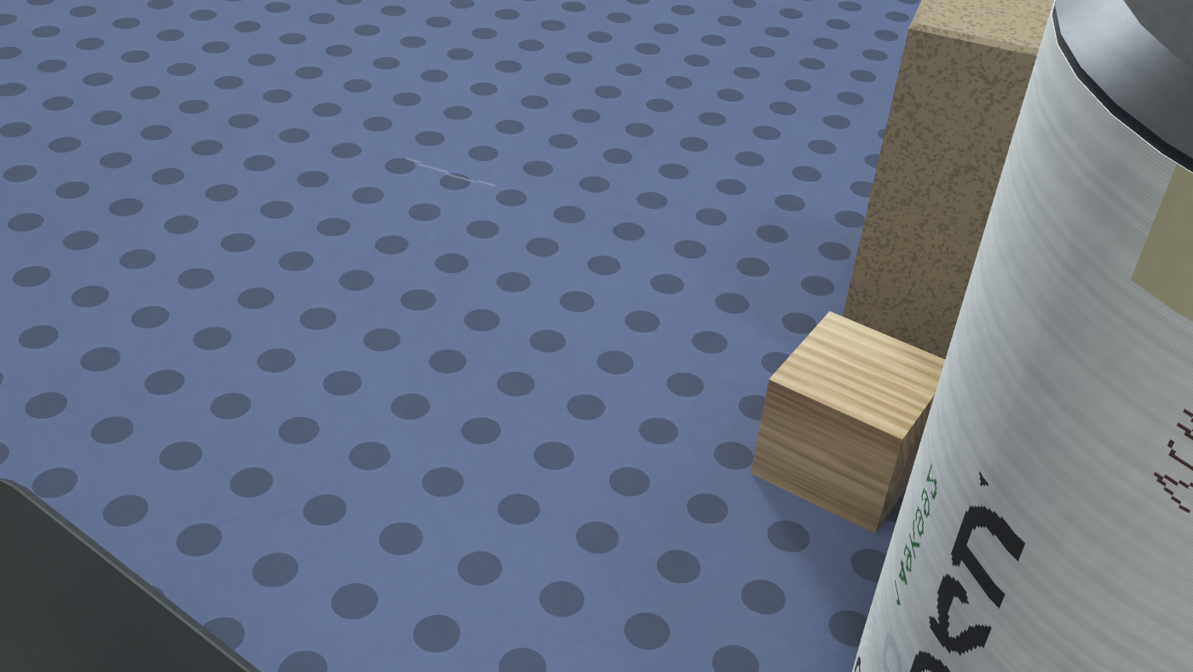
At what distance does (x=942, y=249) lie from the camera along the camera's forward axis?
21.7cm

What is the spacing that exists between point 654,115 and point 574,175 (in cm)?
3.6

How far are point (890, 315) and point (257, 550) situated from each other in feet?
0.378

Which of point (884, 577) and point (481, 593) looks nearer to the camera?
point (884, 577)

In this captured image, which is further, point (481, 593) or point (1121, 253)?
point (481, 593)

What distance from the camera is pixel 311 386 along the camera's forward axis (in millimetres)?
230

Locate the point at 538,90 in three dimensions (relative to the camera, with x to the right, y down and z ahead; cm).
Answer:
(-1.4, -6.2, 32.3)

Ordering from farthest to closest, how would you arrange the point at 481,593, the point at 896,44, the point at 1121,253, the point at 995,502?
the point at 896,44 → the point at 481,593 → the point at 995,502 → the point at 1121,253

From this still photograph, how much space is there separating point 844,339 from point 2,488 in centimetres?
13.6

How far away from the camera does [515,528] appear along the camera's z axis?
8.14 inches

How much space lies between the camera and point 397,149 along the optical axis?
296 millimetres

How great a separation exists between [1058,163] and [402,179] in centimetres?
19.3

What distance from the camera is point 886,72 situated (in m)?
0.342

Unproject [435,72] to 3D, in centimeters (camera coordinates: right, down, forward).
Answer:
(-4.1, -6.7, 32.7)

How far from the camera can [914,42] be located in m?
0.198

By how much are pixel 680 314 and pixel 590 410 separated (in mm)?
35

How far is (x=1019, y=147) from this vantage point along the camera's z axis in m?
0.125

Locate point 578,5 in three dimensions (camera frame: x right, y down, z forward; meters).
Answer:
(-0.005, -0.094, 0.364)

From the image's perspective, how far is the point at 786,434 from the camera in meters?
0.211

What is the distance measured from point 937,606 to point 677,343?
109mm

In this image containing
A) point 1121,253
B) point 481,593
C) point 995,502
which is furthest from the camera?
point 481,593

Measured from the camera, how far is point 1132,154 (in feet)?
0.340

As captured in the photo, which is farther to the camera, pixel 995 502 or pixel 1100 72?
pixel 995 502
